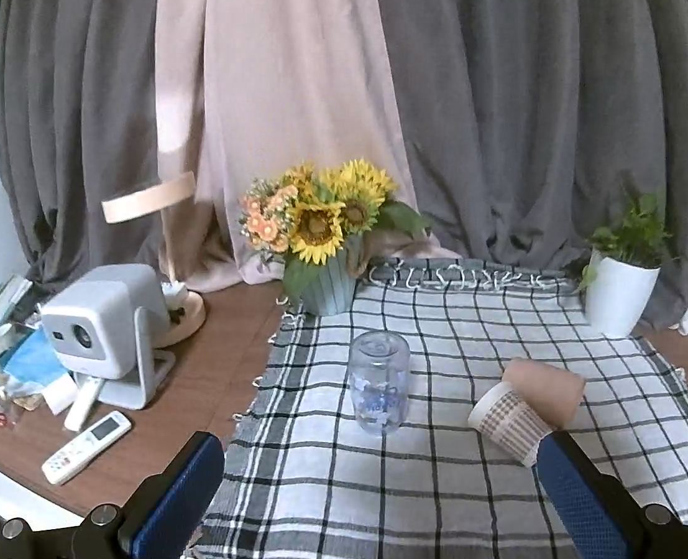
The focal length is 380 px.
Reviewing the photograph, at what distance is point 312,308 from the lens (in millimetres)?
713

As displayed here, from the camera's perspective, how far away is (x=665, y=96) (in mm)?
466

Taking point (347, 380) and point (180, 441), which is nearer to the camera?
point (180, 441)

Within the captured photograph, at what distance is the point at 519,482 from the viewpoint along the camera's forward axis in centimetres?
35.2

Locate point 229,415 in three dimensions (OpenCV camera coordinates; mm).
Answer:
(-164, 184, 492)

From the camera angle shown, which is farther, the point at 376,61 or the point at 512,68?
the point at 376,61

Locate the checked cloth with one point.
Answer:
(446, 501)

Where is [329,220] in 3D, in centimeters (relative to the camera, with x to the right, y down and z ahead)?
(-2.1, -8.6, 55.0)

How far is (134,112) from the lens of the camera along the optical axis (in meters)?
0.692

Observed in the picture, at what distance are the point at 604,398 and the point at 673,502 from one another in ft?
0.664

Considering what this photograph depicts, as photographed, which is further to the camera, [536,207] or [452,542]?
[536,207]

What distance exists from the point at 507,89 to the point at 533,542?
700 mm

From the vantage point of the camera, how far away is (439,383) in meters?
0.520

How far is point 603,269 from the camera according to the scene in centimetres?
55.8

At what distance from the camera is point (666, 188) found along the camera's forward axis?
1.758 ft

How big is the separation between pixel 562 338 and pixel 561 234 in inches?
8.89

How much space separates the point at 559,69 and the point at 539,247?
366 mm

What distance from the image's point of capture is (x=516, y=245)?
0.756 meters

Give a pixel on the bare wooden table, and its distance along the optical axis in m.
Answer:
[197,376], 0.575 m
